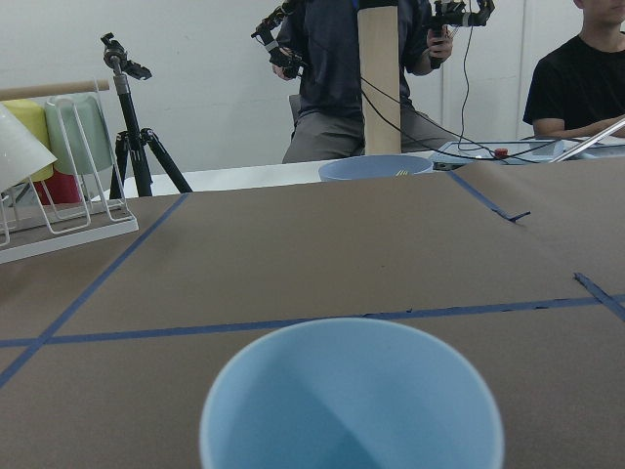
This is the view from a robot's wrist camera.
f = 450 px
**Question:** Can you tell if the point at x=409, y=51 is closer to the camera than the point at x=139, y=415? (Y/N)
**Answer:** N

**Question:** Distance between the point at x=500, y=322 and the point at x=86, y=229 please
(Unit: inches)
**Answer:** 19.2 inches

**Question:** From the point at x=282, y=290, how far is the point at x=181, y=101, in inches?
**Answer:** 90.8 inches

**Question:** Is it the point at x=282, y=290 or the point at x=86, y=229 that's farther from the camera?
**Answer:** the point at x=86, y=229

**Question:** What's the camera's distance to the point at x=500, y=322, in inches?
**Answer:** 11.8 inches

**Question:** Quick one: depth of the point at x=22, y=107, in inches?
**Answer:** 19.7 inches

**Question:** What distance separates the point at x=22, y=107 from the point at x=409, y=51, in inches?
**Answer:** 51.7 inches

**Question:** please estimate depth for the point at x=181, y=101
(Unit: inches)
**Answer:** 95.9 inches

